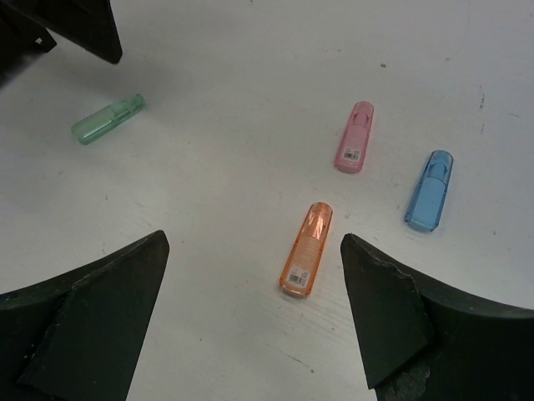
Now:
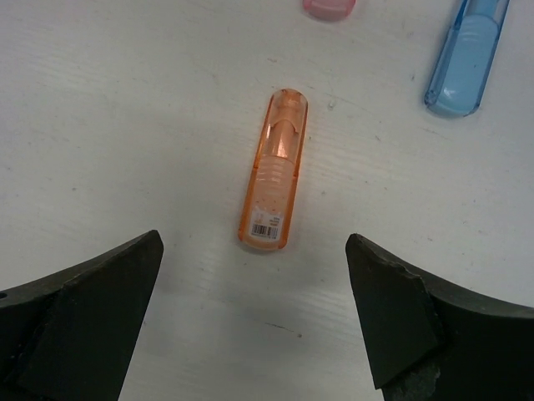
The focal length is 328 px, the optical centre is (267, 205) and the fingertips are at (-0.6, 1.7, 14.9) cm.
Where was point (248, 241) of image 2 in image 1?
[285, 285]
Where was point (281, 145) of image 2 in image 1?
[314, 231]
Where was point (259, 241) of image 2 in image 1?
[293, 285]
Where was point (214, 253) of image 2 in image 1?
[260, 295]
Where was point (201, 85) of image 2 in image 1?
[272, 196]
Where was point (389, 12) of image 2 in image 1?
[383, 172]
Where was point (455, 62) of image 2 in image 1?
[420, 200]
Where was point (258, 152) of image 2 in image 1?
[299, 234]
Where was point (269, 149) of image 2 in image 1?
[306, 232]
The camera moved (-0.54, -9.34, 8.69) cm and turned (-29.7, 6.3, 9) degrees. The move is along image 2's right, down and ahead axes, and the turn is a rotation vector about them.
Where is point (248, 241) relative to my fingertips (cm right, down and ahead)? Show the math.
In image 1: (285, 285)
Lens distortion: small
Without the rotation = (285, 285) rotated by (29.7, -6.3, -9) degrees = (247, 111)
Disparity in y = 111 - 241 = -130 px
Pixels from centre = 111 - 205 = -94 px
Depth = (focal length * move down - pixels from centre * move ahead) / disparity = (328 * (-9.34) - (-94) * 8.69) / (-130) = (-3063.52 - (-816.86)) / (-130) = -2246.66 / (-130) = 17.3 cm
Right of the camera = (x - centre x) * depth / focal length = (248 - 267) * 17.3 / 328 = -1.0 cm
Down from the camera = (y - centre y) * depth / focal length = (241 - 205) * 17.3 / 328 = 1.9 cm
From the fingertips = (right, down, depth) - fingertips = (-1.0, 1.9, 17.3) - (-0.6, 1.7, 14.9) = (-0.4, 0.2, 2.4) cm
Between the fingers? no
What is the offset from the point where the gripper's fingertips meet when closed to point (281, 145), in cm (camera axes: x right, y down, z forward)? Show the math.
In image 1: (314, 231)
Lens distortion: small
Without the rotation = (314, 231) rotated by (29.7, -6.3, -9) degrees = (269, 46)
Disparity in y = 46 - 145 = -99 px
Pixels from centre = 46 - 205 = -159 px
Depth = (focal length * move down - pixels from centre * move ahead) / disparity = (328 * (-9.34) - (-159) * 8.69) / (-99) = (-3063.52 - (-1381.71)) / (-99) = -1681.81 / (-99) = 17.0 cm
Right of the camera = (x - centre x) * depth / focal length = (281 - 267) * 17.0 / 328 = 0.7 cm
Down from the camera = (y - centre y) * depth / focal length = (145 - 205) * 17.0 / 328 = -3.1 cm
From the fingertips = (right, down, depth) - fingertips = (0.7, -3.1, 17.0) - (-0.6, 1.7, 14.9) = (1.3, -4.8, 2.1) cm
Between the fingers? no
